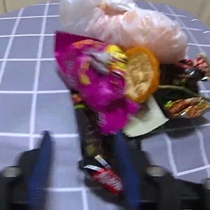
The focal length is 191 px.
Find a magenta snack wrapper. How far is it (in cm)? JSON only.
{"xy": [93, 78], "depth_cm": 12.7}
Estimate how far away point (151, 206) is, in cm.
6.4
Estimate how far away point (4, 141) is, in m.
0.12
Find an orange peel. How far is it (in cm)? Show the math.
Location: (143, 74)
Opposite edges: (141, 103), (142, 47)
Apparent span = sqrt((142 - 141)**2 + (103 - 47)**2) = 56 px
Actual span ~ 3.9 cm
Distance = focal length * actual span / apparent span = 191 * 3.9 / 56 = 13.3 cm
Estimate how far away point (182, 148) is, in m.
0.13
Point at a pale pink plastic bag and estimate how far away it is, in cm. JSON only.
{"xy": [120, 26], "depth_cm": 13.9}
